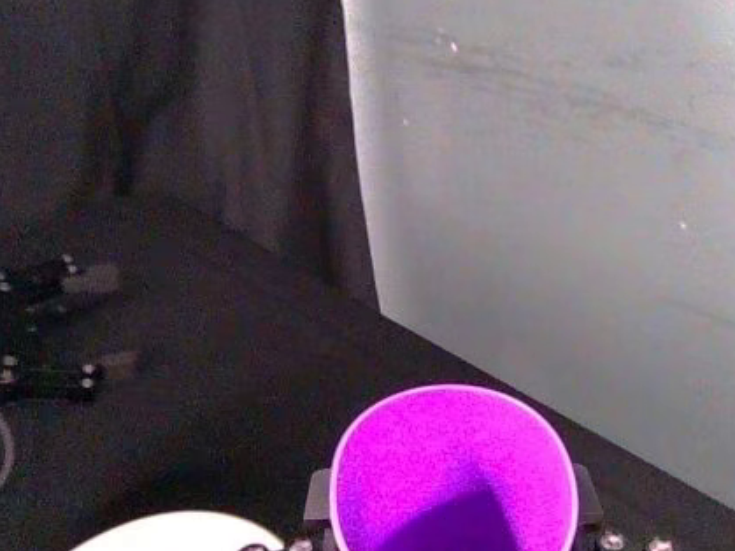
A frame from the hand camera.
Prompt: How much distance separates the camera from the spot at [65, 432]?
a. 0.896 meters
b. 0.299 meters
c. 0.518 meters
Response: c

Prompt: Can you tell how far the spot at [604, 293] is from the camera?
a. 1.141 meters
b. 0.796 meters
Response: b

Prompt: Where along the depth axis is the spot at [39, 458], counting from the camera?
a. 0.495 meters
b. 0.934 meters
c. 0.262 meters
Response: a

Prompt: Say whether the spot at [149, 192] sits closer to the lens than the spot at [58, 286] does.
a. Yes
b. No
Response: b

